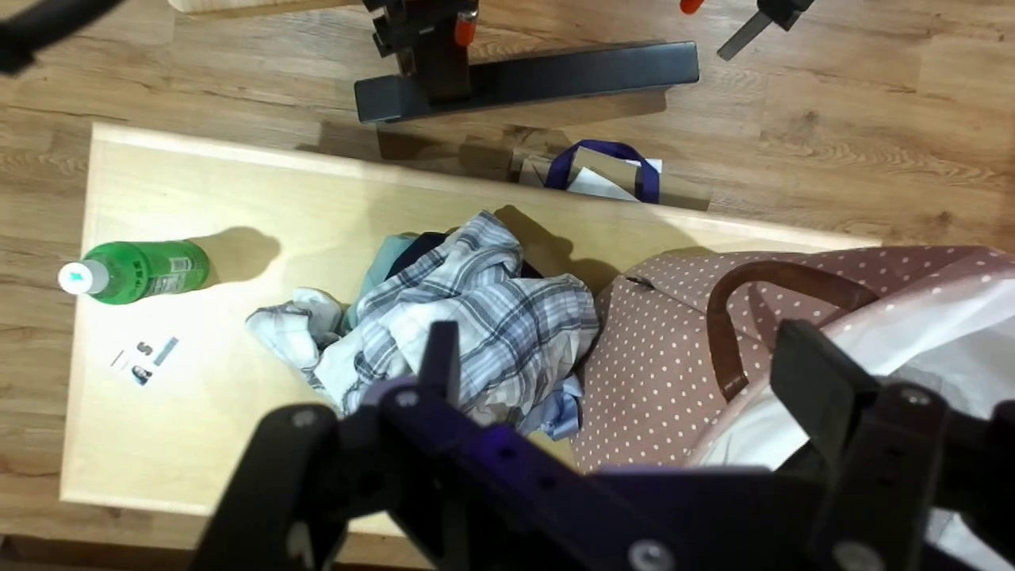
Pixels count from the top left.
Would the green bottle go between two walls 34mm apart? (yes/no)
No.

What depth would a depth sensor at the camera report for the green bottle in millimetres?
Around 633mm.

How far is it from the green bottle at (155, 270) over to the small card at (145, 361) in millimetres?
Around 203mm.

